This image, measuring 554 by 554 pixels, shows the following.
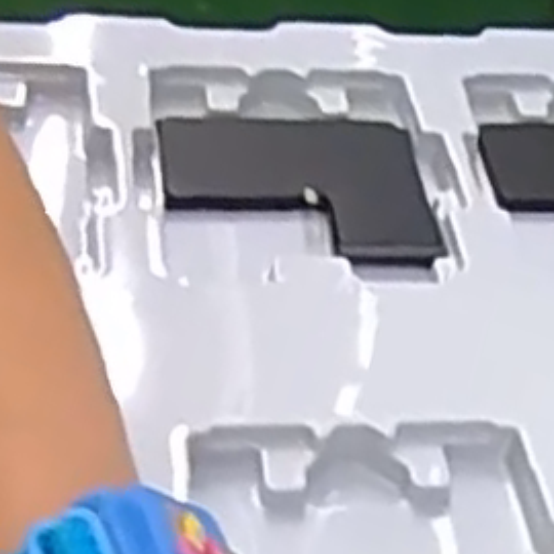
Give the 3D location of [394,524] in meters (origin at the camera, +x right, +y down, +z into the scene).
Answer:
(0.028, 0.058, 0.327)

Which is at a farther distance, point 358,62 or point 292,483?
point 358,62

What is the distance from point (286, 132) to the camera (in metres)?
0.42

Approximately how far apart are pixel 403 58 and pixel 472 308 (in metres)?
0.11

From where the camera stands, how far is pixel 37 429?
9.89 inches

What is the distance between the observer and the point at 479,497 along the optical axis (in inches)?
13.15

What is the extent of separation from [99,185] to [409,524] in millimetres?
135

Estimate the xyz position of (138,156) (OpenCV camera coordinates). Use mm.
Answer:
(-41, -35, 396)

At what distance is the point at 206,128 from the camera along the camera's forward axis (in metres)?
0.41

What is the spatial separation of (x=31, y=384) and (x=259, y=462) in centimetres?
8.6

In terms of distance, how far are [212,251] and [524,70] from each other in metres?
0.13

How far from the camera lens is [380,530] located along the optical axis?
326mm

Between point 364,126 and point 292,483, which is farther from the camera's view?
point 364,126

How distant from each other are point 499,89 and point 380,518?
0.551 ft

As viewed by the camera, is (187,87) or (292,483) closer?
(292,483)

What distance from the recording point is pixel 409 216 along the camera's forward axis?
1.307 feet

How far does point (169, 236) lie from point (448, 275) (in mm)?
80

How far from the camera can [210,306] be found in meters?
0.39

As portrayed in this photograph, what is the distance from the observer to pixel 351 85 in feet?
1.42

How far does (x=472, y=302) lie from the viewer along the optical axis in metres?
0.37

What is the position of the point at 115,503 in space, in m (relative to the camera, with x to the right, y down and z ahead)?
(-0.027, 0.038, 0.229)

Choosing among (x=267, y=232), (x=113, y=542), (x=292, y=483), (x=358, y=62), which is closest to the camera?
(x=113, y=542)

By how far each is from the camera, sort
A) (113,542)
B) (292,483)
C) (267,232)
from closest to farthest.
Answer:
(113,542) < (292,483) < (267,232)
